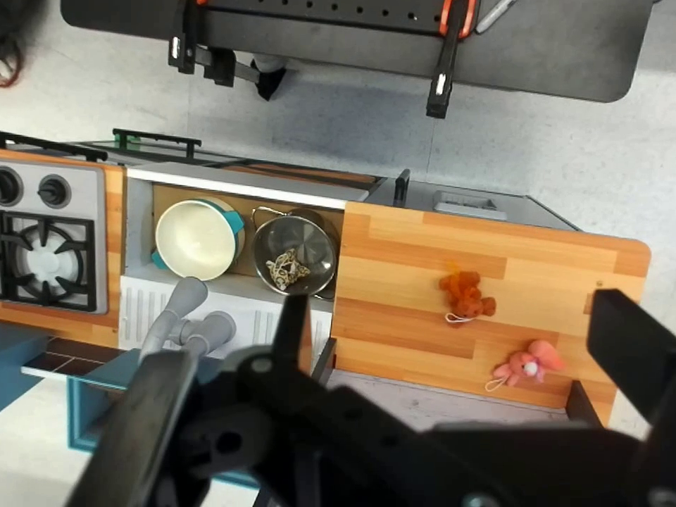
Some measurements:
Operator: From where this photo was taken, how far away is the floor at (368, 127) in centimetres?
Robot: It's roughly 123.3cm from the lens.
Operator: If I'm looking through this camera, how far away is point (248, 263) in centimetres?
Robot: Depth: 84.7cm.
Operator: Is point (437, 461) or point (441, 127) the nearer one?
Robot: Pretty sure it's point (437, 461).
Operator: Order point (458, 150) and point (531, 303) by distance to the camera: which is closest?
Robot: Point (531, 303), it seems.
